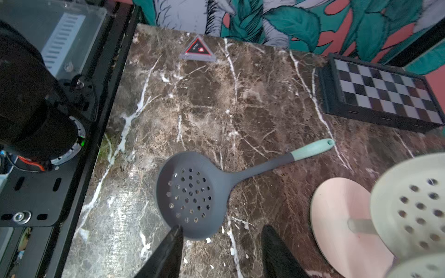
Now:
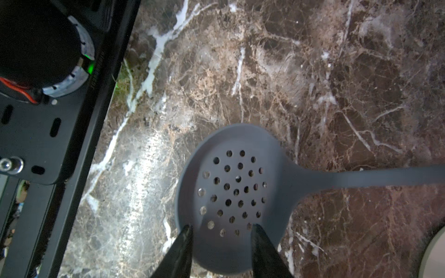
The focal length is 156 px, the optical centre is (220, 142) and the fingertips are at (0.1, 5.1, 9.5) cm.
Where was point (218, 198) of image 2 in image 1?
[181, 199]
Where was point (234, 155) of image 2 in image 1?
[186, 171]
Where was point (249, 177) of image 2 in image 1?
[197, 184]
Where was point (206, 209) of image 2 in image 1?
[173, 205]
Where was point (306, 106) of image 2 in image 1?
[222, 139]
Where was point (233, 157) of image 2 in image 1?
[185, 173]
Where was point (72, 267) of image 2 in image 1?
out of view
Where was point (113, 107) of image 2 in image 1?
[98, 164]
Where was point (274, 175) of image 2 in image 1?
[212, 181]
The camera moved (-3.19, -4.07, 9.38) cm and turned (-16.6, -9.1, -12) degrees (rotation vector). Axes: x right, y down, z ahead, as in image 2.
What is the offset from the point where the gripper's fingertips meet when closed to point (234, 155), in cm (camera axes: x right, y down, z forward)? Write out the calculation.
In image 1: (186, 171)
Lens distortion: small, but non-square pixels can throw off triangulation
Depth ~ 11.3 cm
Right of the camera ~ 1.1 cm
Down from the camera ~ 0.8 cm
From the fingertips = (right, down, depth) - fingertips = (1.1, 0.8, 11.3) - (0.1, 5.1, 9.5) = (1.0, -4.3, 1.8) cm
Between the fingers? no
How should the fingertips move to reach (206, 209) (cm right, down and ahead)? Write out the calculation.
In image 1: (173, 205)
Lens distortion: small
With the camera's turn undone = (173, 205) rotated by (16.6, 9.1, 12) degrees = (195, 148)
Disparity in y = 148 - 209 = -61 px
Pixels from centre = 148 - 142 = 6 px
Depth = (focal length * move down - pixels from centre * move ahead) / disparity = (156 * (-4.07) - 6 * 9.38) / (-61) = (-634.92 - 56.28) / (-61) = -691.2 / (-61) = 11.3 cm
Right of the camera ~ -1.0 cm
Down from the camera ~ 4.5 cm
From the fingertips = (right, down, depth) - fingertips = (-1.0, 4.5, 11.3) - (0.1, 5.1, 9.5) = (-1.1, -0.6, 1.8) cm
Between the fingers? no
